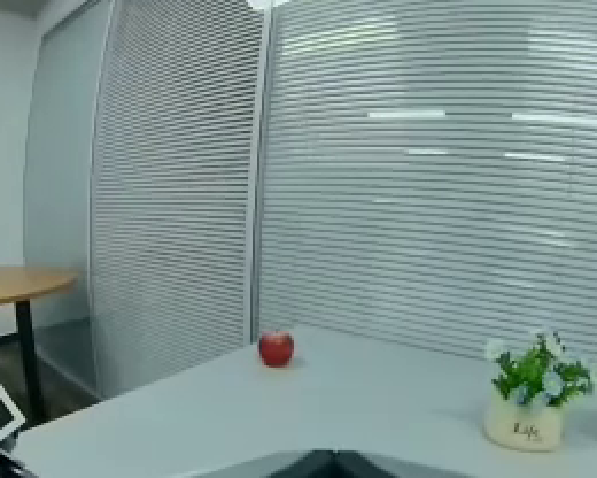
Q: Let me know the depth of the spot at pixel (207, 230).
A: 1.30 m.
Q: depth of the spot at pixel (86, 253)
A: 1.77 m.
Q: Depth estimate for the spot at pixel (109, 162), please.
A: 1.65 m.
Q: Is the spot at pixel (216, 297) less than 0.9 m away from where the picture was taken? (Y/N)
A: N.
